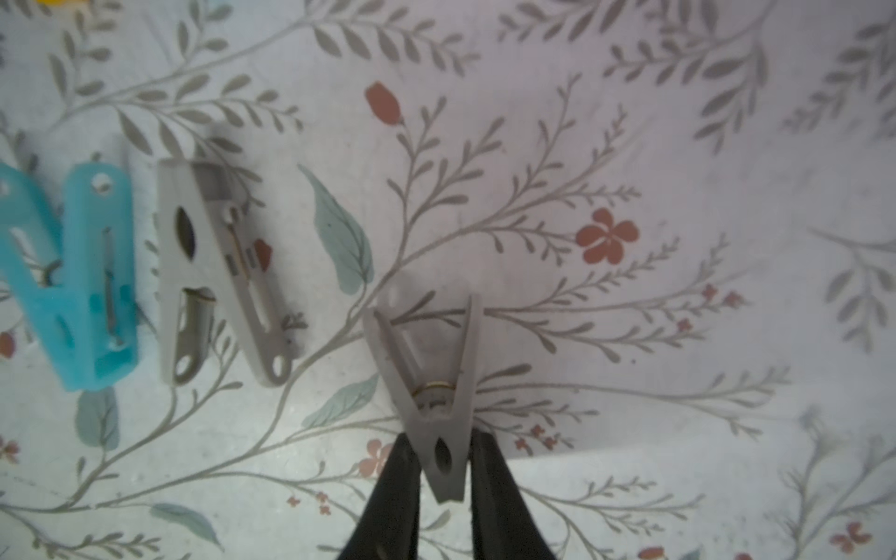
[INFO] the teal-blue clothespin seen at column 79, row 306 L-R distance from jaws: left 9.2 cm
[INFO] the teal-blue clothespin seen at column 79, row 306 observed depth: 7.8 cm
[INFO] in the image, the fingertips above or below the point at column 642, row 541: above
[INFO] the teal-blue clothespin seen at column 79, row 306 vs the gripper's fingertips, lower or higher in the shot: higher
